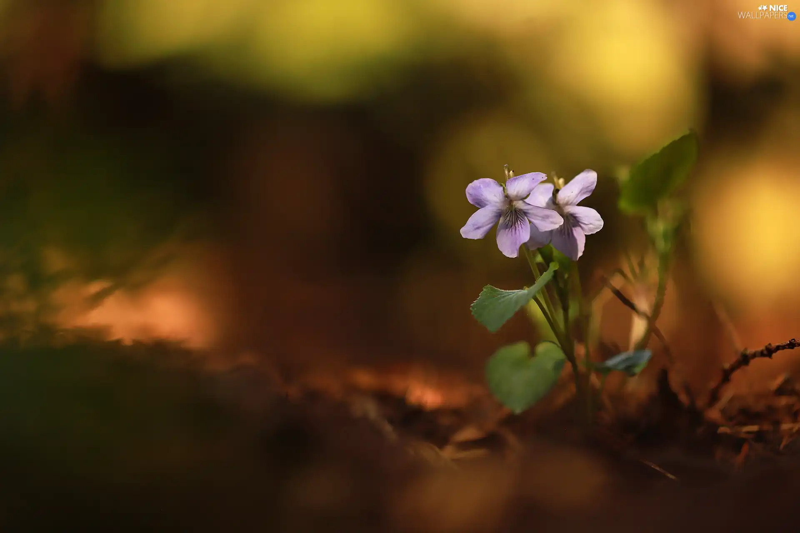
Question: Width across the purple violet flower near (x=508, y=212), please.
Answer: Maybe 0.017 m.

Question: The small green leaf near (x=506, y=301) or the thin brown twig near (x=640, y=314): which one is farther away from the camera?
Answer: That would be the thin brown twig.

Question: What width must the gripper clear to close on the green stem near (x=658, y=300)?
Answer: That'd be about 0.002 m.

Question: Now determine: the green stem near (x=658, y=300) or the purple violet flower near (x=508, y=212), which is farther from the camera?
Answer: That's the green stem.

